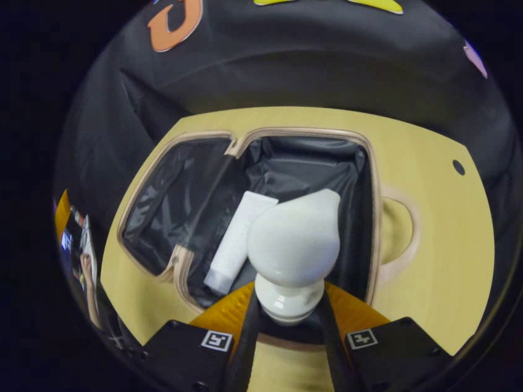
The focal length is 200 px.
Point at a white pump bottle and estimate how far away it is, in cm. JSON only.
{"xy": [292, 250], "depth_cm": 7.8}
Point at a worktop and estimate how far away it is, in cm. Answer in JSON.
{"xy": [435, 244], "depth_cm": 27.4}
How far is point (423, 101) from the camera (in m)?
0.400
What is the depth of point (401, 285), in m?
0.258
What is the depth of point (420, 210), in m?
0.310
